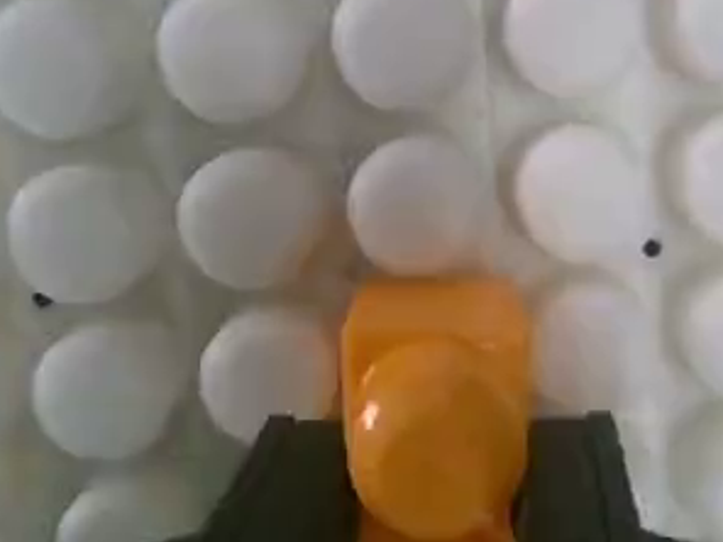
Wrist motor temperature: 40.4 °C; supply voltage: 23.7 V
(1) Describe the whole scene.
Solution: A shiny orange piece with a rounded knob on top sits between two dark gripper jaws at the bottom of the view. Behind it is a pale surface covered with rows of round white studs. Two small black dots are also visible on that surface.
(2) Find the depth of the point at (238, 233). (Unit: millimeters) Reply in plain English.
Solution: The camera's distance to the point at (238, 233) comes out to 183 mm.
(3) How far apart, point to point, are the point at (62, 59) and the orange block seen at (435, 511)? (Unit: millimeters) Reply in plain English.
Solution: The point at (62, 59) and the orange block seen at (435, 511) sit about 106 mm from each other.
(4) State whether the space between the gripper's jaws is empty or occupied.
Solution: Occupied
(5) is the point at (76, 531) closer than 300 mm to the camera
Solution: Yes
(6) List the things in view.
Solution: An orange piece, two dark gripper jaws, and a white studded surface with two small black dots are in view.
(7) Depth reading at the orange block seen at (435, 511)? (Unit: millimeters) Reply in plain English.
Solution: Looking through the camera, the orange block seen at (435, 511) is about 131 mm away.
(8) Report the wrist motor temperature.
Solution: The wrist motor temperature is 40.4 °C.
